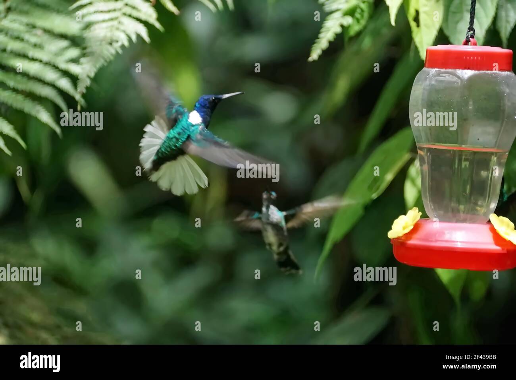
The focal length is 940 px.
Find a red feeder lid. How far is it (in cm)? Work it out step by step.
Location: (469, 57)
Edge pixels: (426, 55), (511, 59)
Size in the image = √((511 − 426)² + (59 − 55)²) = 85 px
Real size ≈ 7.7 cm
Distance from the camera = focal length × real size ÷ size in the image = 940 × 7.7 ÷ 85 = 85.2 cm
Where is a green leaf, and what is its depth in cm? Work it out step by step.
Location: (368, 187)
Edge pixels: (315, 275), (409, 128)
Size in the image = √((409 − 315)² + (275 − 128)²) = 174 px
Real size ≈ 20.9 cm
Distance from the camera = focal length × real size ÷ size in the image = 940 × 20.9 ÷ 174 = 112.9 cm
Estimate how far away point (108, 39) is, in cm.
105.8
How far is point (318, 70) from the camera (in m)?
1.463
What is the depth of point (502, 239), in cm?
85.9
